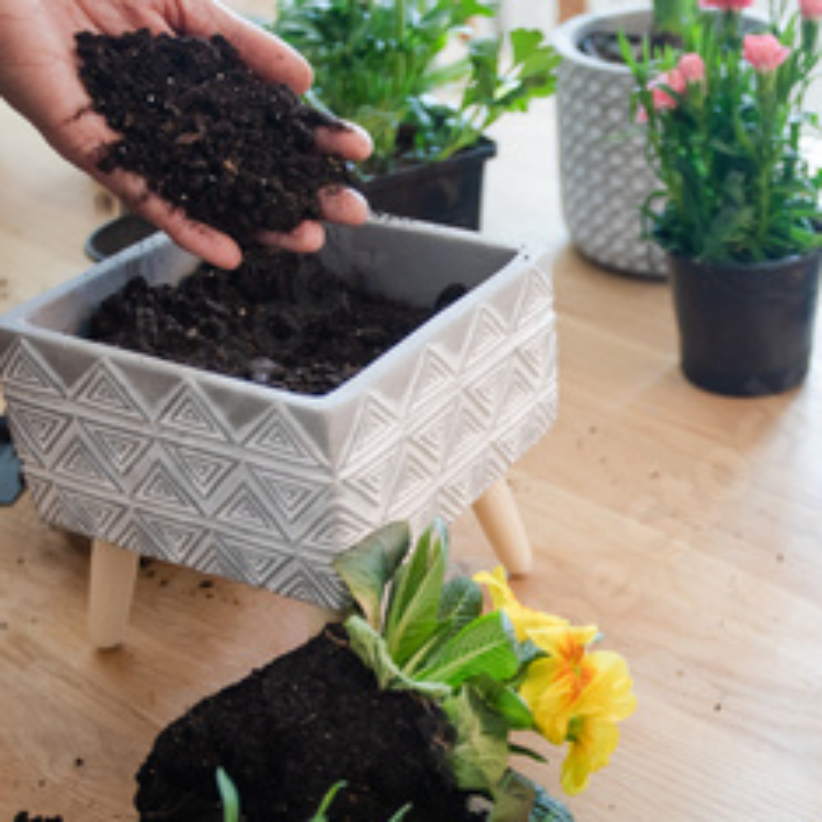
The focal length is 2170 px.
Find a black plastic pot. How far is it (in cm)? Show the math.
Position in the image: (746, 323)
Opposite edges: (680, 337), (816, 306)
Apparent size = √((816 - 680)² + (337 - 306)²) = 139 px
True size ≈ 7.8 cm
Depth = focal length × true size / apparent size = 2170 × 7.8 / 139 = 121.8 cm
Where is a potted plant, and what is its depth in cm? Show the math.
Position in the image: (397, 715)
Opposite edges: (138, 785), (624, 659)
Apparent size = √((624 - 138)² + (785 - 659)²) = 502 px
True size ≈ 20.5 cm
Depth = focal length × true size / apparent size = 2170 × 20.5 / 502 = 88.6 cm
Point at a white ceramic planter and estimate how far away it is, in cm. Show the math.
Position in the image: (271, 438)
Opposite edges: (19, 452), (557, 369)
Apparent size = √((557 - 19)² + (452 - 369)²) = 544 px
True size ≈ 23.9 cm
Depth = focal length × true size / apparent size = 2170 × 23.9 / 544 = 95.3 cm
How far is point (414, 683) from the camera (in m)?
0.879
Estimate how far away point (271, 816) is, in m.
0.871
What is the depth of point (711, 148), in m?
1.160
